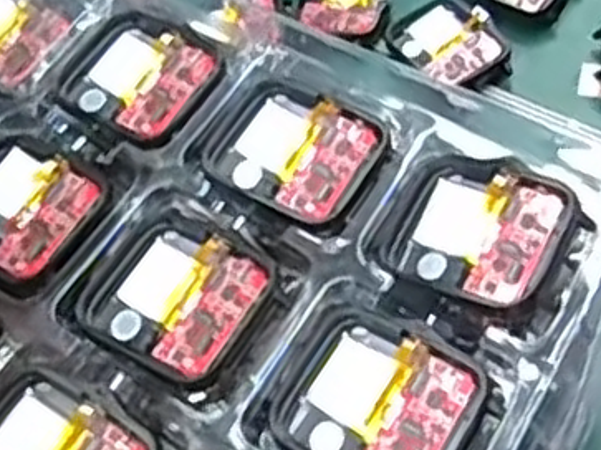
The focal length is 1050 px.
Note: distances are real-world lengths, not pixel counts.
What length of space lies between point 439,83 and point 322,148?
130mm

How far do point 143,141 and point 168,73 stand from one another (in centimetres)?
2.2

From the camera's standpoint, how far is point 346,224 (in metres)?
0.265

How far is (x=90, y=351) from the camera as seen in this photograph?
0.254m

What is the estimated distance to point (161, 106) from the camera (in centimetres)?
29.3

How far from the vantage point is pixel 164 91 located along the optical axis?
0.294 meters

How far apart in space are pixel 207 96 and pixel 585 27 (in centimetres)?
18.5

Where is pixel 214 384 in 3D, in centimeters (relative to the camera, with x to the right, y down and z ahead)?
(-1.9, 3.6, 24.5)

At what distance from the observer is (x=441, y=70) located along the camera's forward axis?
1.294 ft

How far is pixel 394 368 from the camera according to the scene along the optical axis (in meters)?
0.241

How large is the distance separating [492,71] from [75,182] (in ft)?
0.588

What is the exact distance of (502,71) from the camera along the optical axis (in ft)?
1.290

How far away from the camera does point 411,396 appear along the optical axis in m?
0.236

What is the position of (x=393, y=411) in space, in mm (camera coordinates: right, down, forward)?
(21, 41, 236)

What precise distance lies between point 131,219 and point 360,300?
0.065 metres

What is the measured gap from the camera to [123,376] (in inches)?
9.84

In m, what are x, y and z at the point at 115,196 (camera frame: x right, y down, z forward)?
(-0.048, -0.008, 0.278)
